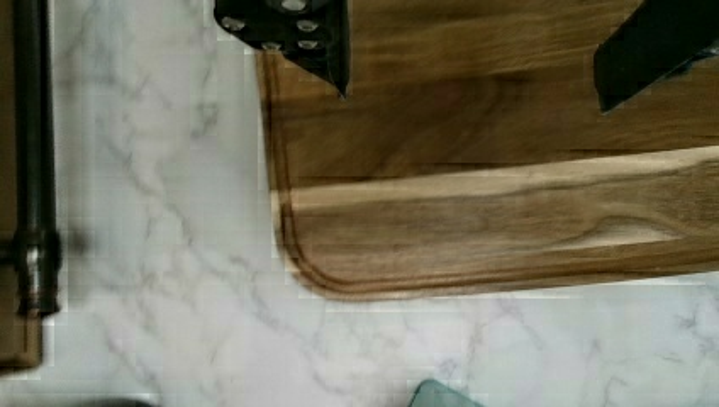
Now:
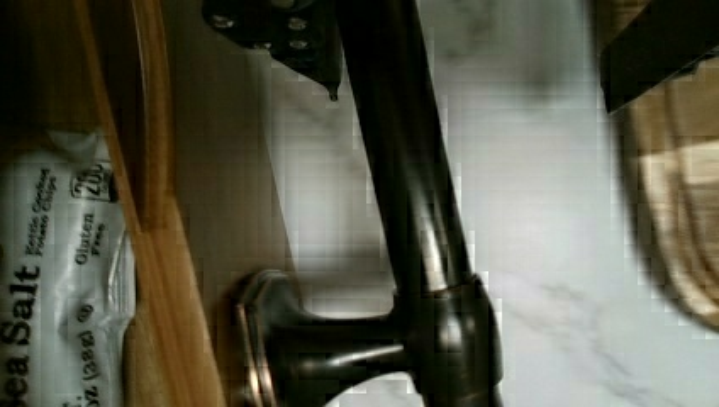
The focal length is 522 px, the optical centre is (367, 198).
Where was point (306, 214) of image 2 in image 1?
[109, 206]
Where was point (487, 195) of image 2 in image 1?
[205, 205]
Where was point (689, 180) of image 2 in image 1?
[293, 205]
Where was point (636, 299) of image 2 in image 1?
[275, 268]
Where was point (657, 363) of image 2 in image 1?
[283, 304]
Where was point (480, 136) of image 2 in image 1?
[205, 174]
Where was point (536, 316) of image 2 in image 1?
[223, 272]
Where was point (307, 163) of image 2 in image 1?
[114, 179]
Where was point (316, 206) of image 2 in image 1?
[115, 202]
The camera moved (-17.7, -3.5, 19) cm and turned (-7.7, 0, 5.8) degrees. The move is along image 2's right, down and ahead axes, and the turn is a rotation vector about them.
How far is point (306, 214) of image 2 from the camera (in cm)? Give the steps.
In image 1: (109, 206)
Lens distortion: small
With the camera's turn undone = (109, 206) rotated by (7.7, 0, -5.8) degrees = (107, 162)
Shift in x = 107 − 306 = -199 px
Pixels from centre = 107 − 367 = -260 px
Depth = (focal length × move right − pixels from centre × move ahead) / shift = (522 × (-17.7) − (-260) × 19) / (-199) = (-9239.4 − (-4940)) / (-199) = -4299.4 / (-199) = 21.6 cm
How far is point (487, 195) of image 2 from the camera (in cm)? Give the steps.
In image 1: (205, 205)
Lens distortion: small
With the camera's turn undone = (205, 205) rotated by (7.7, 0, -5.8) degrees = (202, 151)
Shift in x = 202 − 487 = -285 px
Pixels from centre = 202 − 367 = -165 px
Depth = (focal length × move right − pixels from centre × move ahead) / shift = (522 × (-17.7) − (-165) × 19) / (-285) = (-9239.4 − (-3135)) / (-285) = -6104.4 / (-285) = 21.4 cm
